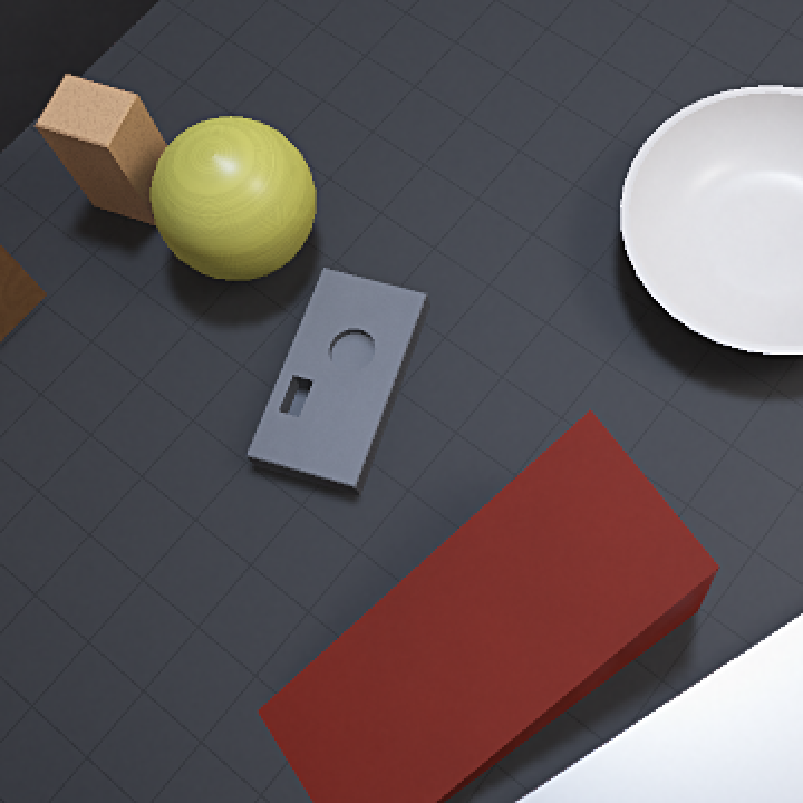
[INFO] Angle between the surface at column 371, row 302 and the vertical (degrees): 90°
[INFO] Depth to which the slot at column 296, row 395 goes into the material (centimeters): 0.9 cm
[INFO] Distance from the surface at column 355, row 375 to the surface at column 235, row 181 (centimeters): 7.6 cm
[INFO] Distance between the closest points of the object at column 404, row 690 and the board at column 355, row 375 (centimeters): 4.0 cm
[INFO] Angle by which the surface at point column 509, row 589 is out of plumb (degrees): 66°
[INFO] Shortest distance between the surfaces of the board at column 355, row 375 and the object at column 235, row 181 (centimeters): 1.0 cm
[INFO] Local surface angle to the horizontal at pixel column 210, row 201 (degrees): 34°
